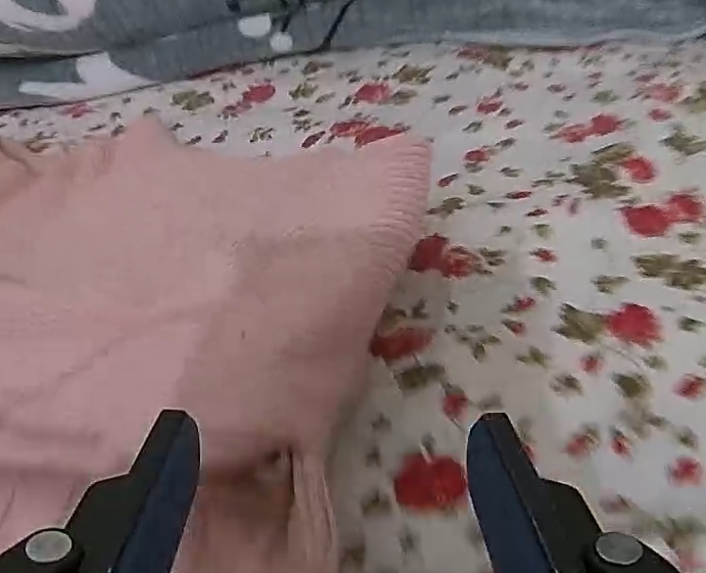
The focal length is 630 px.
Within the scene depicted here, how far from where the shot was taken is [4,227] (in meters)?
0.302

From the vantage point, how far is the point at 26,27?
383 millimetres

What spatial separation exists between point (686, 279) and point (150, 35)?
0.360m

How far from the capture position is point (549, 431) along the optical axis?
0.186 metres

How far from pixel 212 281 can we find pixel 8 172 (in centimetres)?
19.1

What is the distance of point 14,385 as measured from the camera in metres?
0.199

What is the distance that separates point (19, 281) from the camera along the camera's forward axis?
26.6 centimetres

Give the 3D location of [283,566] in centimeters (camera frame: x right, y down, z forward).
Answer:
(-1.8, 7.4, 15.5)

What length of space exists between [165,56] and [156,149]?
0.106 m

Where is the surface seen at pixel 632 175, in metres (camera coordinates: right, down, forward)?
(0.131, -0.051, 0.271)

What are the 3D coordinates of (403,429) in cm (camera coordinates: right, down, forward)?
(1.6, 4.5, 19.5)

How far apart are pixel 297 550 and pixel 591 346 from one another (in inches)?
4.74

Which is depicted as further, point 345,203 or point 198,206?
point 198,206

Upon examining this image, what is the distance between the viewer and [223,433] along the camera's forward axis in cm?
17.2

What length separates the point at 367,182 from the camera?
0.225 metres

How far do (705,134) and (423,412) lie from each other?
21.9cm

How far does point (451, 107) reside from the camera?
1.079 ft

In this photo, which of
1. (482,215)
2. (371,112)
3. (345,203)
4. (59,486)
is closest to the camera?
(59,486)

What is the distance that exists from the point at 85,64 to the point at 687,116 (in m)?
0.395

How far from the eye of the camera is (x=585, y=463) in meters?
0.174

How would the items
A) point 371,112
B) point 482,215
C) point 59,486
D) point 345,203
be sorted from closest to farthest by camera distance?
point 59,486, point 345,203, point 482,215, point 371,112

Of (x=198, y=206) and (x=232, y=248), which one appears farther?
(x=198, y=206)

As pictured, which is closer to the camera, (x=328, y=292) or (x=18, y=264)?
(x=328, y=292)
